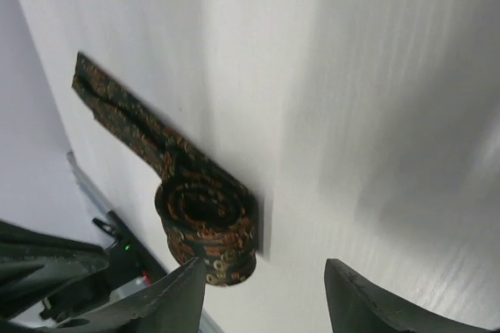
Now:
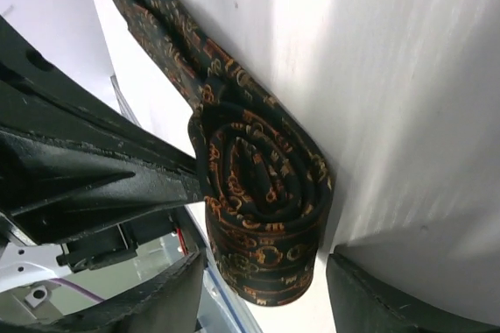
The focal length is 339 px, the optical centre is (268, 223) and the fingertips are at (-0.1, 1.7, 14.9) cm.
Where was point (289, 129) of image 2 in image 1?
[217, 174]
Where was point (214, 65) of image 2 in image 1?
[170, 140]
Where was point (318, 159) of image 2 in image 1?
[238, 184]
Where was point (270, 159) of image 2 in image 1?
[209, 195]
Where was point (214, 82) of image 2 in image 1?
[171, 151]
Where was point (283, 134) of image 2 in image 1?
[214, 178]
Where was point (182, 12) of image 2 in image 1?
[146, 111]
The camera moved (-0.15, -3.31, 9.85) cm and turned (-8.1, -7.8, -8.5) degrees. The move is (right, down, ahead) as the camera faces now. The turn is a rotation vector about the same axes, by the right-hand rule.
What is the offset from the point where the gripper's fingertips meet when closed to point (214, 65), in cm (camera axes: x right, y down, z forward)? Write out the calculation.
Same point in image 1: (170, 140)
Lens distortion: small
Corrected for the turn = (170, 140) rotated by (8.1, 7.8, 8.5) degrees = (232, 80)
Shift in x = 232 − 214 = 18 px
Pixels from centre = 232 − 268 = -36 px
Depth = (focal length × move right − pixels from centre × move ahead) ÷ shift = (339 × (-0.15) − (-36) × 9.85) ÷ 18 = (-50.85 − (-354.6)) ÷ 18 = 303.75 ÷ 18 = 16.9 cm
Right of the camera ≈ -2.7 cm
Down from the camera ≈ -8.1 cm
From the fingertips = (right, down, depth) − fingertips = (-2.7, -8.1, 16.9) − (-0.1, 1.7, 14.9) = (-2.6, -9.8, 2.0) cm
Between the fingers? no
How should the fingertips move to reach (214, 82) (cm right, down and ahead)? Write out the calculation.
Same point in image 1: (171, 151)
Lens distortion: small
Corrected for the turn = (171, 151) rotated by (8.1, 7.8, 8.5) degrees = (232, 91)
Shift in x = 232 − 214 = 18 px
Pixels from centre = 232 − 268 = -36 px
Depth = (focal length × move right − pixels from centre × move ahead) ÷ shift = (339 × (-0.15) − (-36) × 9.85) ÷ 18 = (-50.85 − (-354.6)) ÷ 18 = 303.75 ÷ 18 = 16.9 cm
Right of the camera ≈ -2.7 cm
Down from the camera ≈ -7.2 cm
From the fingertips = (right, down, depth) − fingertips = (-2.7, -7.2, 16.9) − (-0.1, 1.7, 14.9) = (-2.6, -8.9, 2.0) cm
Between the fingers? no
